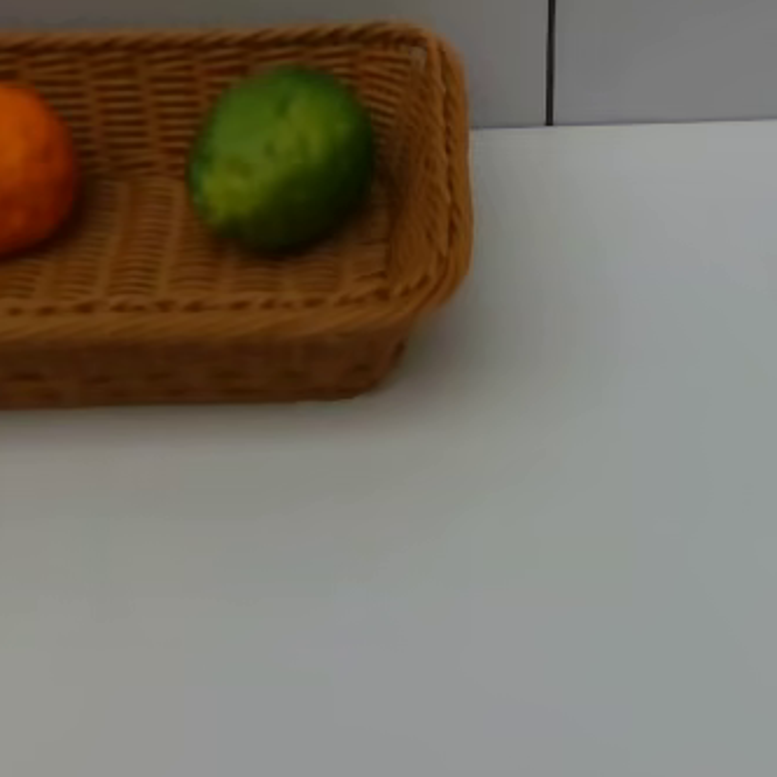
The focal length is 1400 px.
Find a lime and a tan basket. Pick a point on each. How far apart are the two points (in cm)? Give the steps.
Lime: at (283, 150), depth ≈ 55.9 cm
Tan basket: at (138, 311), depth ≈ 49.1 cm
Offset in the image plane ≈ 8.4 cm
Depth offset = 55.9 - 49.1 = 6.8 cm
Straight-line distance = √(offset in the image plane² + depth offset²) = √(8.4² + 6.8²) = 10.8 cm
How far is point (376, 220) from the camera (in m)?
0.62
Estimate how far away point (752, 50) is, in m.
0.67
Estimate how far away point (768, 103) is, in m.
0.69
